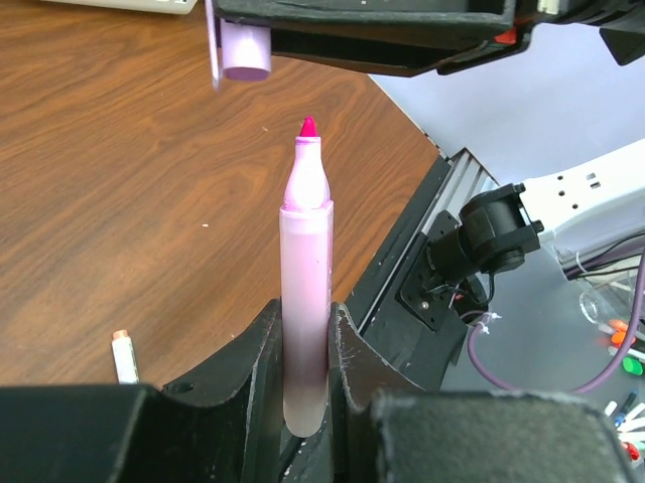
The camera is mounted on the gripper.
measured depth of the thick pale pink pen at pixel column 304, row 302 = 11.6 cm
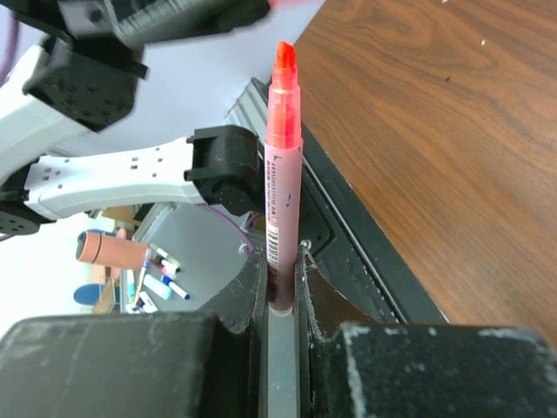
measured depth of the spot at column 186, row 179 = 36.1 cm
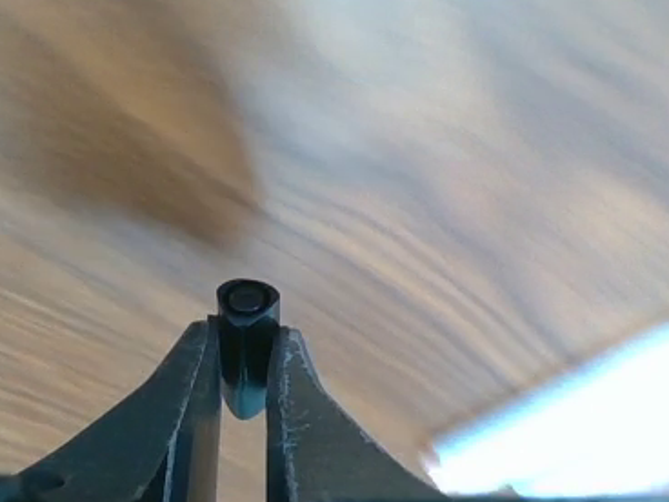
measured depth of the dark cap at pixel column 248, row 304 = 13.6 cm
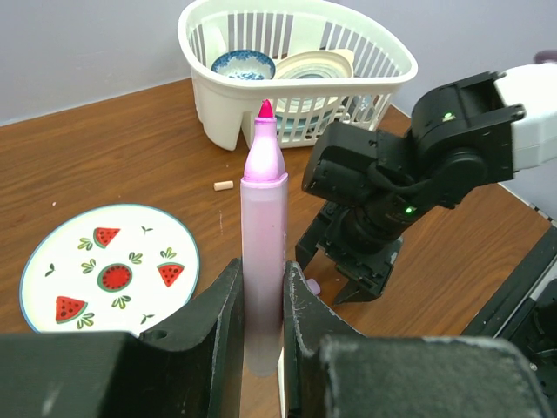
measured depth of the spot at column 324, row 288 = 47.7 cm
